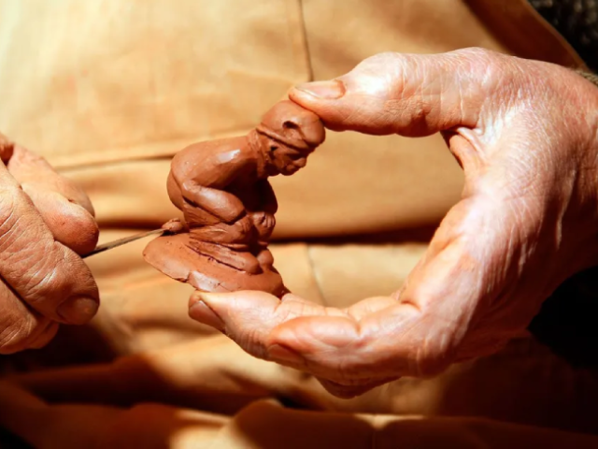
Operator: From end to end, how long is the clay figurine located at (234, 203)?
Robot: ~0.066m
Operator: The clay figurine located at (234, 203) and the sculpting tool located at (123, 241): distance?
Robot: ~0.043m
